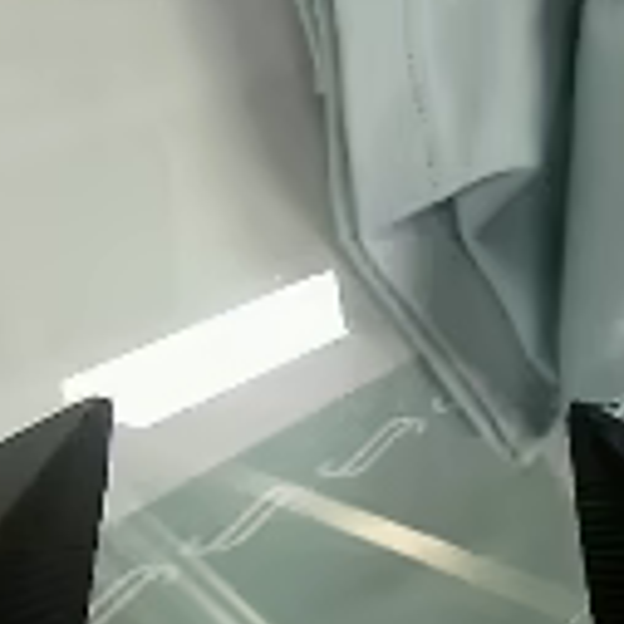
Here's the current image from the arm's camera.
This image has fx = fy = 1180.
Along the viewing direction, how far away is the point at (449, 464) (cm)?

29 centimeters

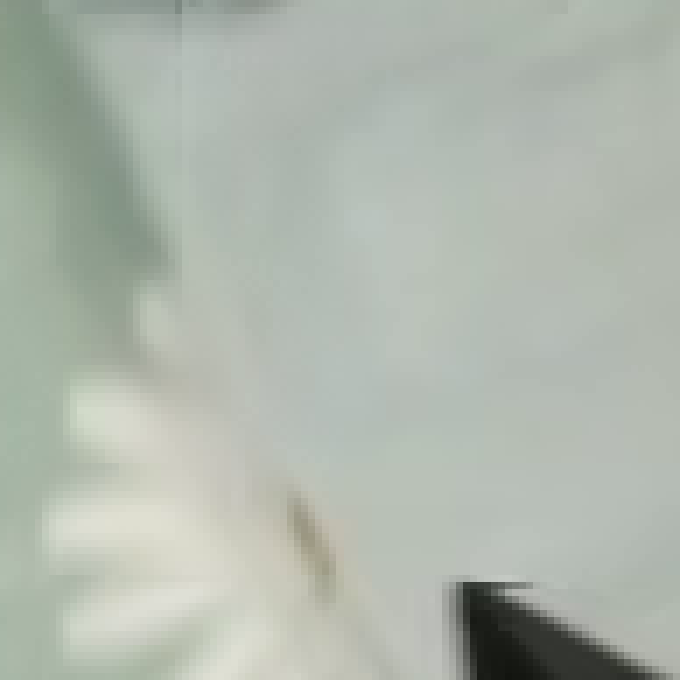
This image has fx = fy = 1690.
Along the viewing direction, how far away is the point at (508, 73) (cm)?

26 centimeters

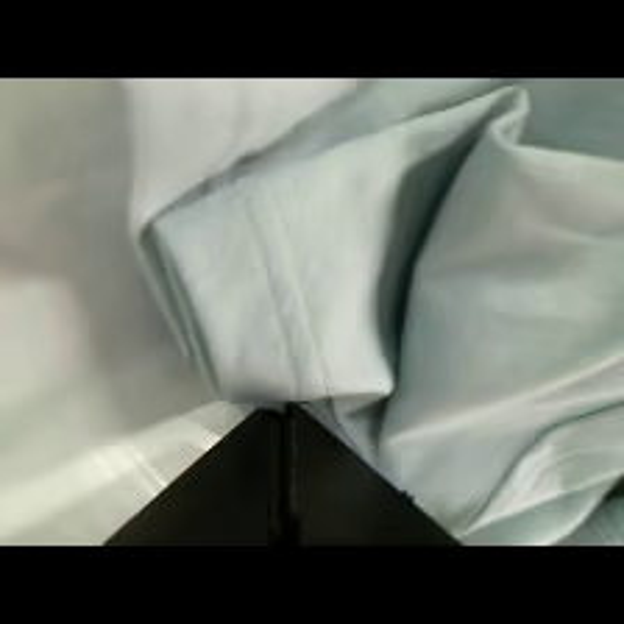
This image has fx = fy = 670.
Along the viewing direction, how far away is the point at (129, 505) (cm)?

16 centimeters

